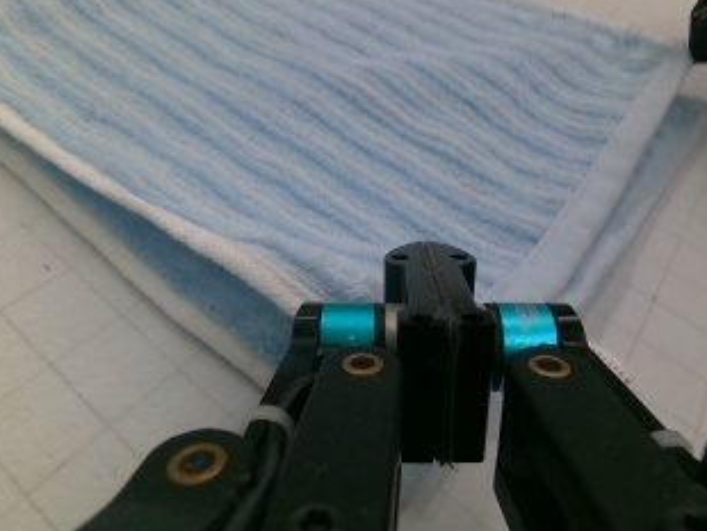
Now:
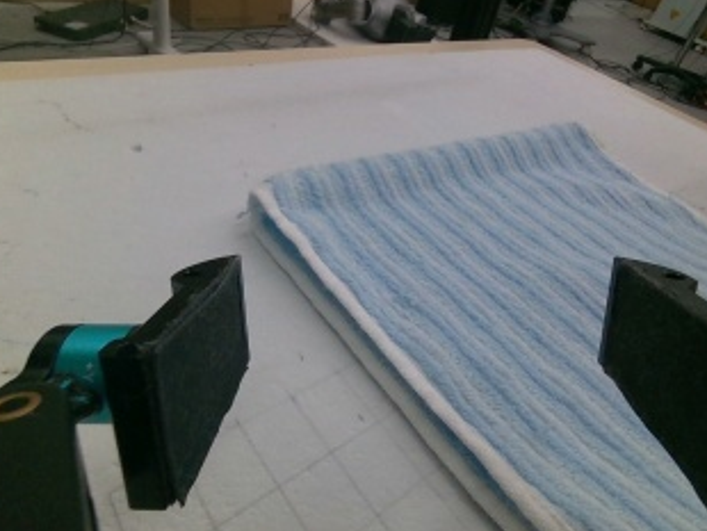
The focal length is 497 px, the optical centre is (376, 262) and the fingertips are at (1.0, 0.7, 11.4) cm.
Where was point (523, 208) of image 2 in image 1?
[274, 4]
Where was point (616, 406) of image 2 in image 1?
[342, 177]
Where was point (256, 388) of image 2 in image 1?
out of view
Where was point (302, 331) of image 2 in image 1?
out of view
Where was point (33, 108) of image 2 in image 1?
out of view
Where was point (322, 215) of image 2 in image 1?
out of view
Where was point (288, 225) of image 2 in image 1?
out of view
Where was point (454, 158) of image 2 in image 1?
out of view
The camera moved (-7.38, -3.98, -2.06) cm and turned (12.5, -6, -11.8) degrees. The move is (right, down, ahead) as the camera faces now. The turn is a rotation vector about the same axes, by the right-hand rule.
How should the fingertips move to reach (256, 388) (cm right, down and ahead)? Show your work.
Same point in image 1: out of view, so can't triangulate
Depth ≈ 16.9 cm
Right of the camera = (x - centre x) × depth / focal length = (256 - 376) × 16.9 / 497 = -4.1 cm
Down from the camera = (y - centre y) × depth / focal length = (388 - 262) × 16.9 / 497 = 4.3 cm
From the fingertips = (right, down, depth) - fingertips = (-4.1, 4.3, 16.9) - (1.0, 0.7, 11.4) = (-5.1, 3.6, 5.5) cm
Between the fingers? no
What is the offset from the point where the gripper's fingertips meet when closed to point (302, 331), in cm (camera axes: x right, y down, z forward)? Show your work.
Same point in image 1: out of view, so can't triangulate
Depth ≈ 19.2 cm
Right of the camera = (x - centre x) × depth / focal length = (302 - 376) × 19.2 / 497 = -2.9 cm
Down from the camera = (y - centre y) × depth / focal length = (331 - 262) × 19.2 / 497 = 2.7 cm
From the fingertips = (right, down, depth) - fingertips = (-2.9, 2.7, 19.2) - (1.0, 0.7, 11.4) = (-3.9, 2.0, 7.8) cm
Between the fingers? no
